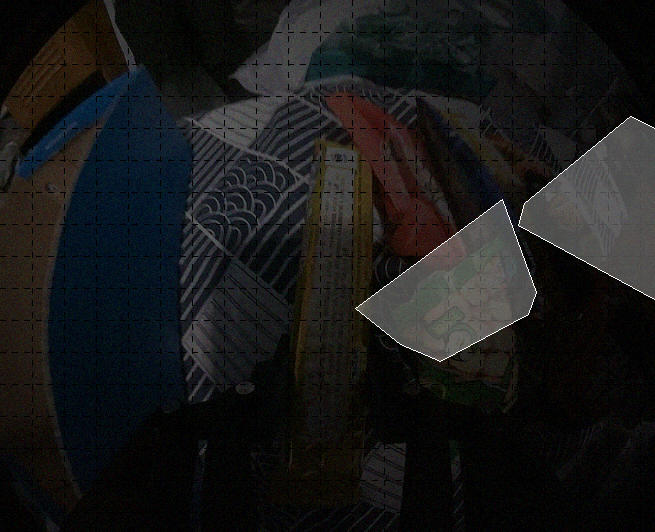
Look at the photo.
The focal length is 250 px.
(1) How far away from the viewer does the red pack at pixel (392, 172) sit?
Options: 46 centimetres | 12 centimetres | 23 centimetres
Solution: 12 centimetres
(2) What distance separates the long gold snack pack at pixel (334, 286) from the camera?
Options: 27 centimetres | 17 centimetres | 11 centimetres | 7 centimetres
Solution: 11 centimetres
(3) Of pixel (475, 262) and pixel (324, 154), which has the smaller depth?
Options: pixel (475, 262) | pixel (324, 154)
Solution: pixel (475, 262)
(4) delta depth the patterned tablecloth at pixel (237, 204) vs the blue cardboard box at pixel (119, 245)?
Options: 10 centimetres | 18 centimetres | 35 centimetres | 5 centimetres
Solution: 5 centimetres
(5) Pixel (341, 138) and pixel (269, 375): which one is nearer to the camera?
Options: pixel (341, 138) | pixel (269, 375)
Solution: pixel (269, 375)
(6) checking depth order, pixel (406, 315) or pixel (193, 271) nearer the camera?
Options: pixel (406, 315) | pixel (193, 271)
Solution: pixel (406, 315)
